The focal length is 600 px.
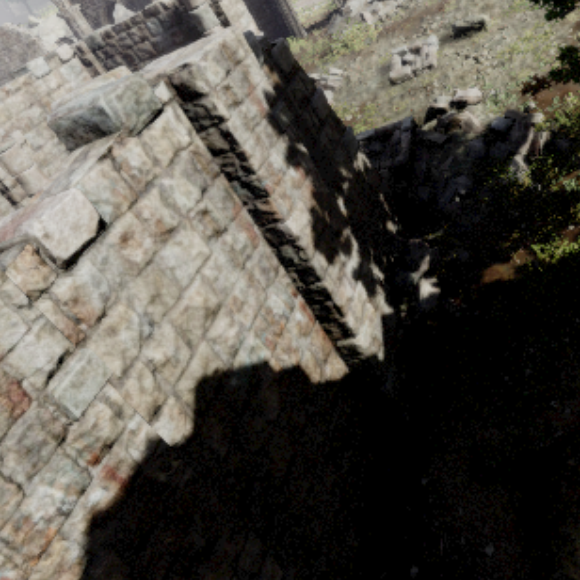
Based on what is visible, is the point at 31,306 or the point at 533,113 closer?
the point at 31,306

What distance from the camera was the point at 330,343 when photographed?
8.23 meters

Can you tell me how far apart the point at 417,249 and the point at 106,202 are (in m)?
6.36

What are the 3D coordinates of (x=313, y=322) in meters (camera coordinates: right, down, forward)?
(0.34, 0.38, 7.94)

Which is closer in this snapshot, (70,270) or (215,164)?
(70,270)

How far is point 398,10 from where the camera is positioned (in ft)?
60.7

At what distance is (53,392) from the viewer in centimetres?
417

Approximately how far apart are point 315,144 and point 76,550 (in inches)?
250

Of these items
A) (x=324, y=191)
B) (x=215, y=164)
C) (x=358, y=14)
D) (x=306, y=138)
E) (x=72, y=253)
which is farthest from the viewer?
(x=358, y=14)

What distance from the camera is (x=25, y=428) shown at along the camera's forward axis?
157 inches

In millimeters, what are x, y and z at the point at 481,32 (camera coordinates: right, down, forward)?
(5116, -6918, 14885)

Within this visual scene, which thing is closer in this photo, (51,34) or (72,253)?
(72,253)

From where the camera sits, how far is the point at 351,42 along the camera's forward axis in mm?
18737

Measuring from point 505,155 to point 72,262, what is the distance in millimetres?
8544

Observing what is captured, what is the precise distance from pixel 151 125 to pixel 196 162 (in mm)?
668

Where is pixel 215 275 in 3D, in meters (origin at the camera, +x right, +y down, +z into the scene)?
(-0.73, -0.19, 6.40)

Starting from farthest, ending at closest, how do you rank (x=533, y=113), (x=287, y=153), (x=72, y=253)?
(x=533, y=113) > (x=287, y=153) > (x=72, y=253)

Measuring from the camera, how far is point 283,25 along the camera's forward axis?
22.4m

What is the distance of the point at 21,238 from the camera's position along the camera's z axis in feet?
15.4

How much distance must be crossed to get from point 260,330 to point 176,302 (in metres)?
1.34

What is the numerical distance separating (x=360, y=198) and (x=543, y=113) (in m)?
4.69

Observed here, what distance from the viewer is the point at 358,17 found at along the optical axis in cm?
1943

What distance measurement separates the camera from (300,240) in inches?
283
